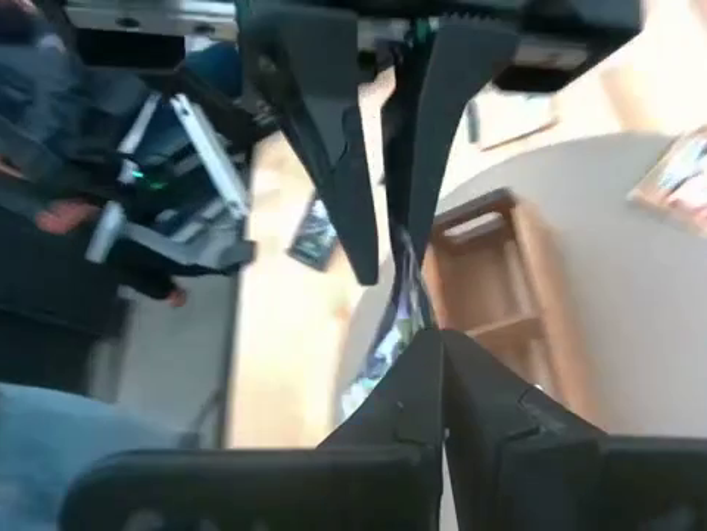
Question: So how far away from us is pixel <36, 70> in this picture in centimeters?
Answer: 126.8

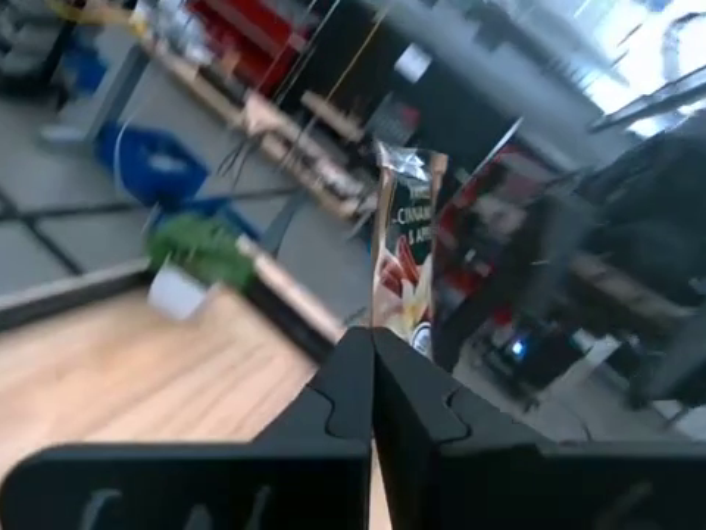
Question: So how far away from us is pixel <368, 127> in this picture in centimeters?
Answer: 464.0

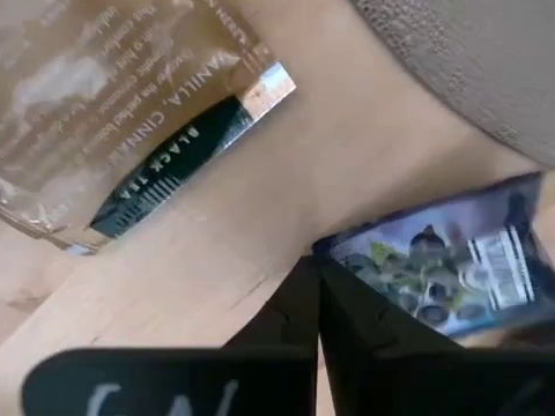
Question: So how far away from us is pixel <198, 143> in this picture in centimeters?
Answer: 7.5

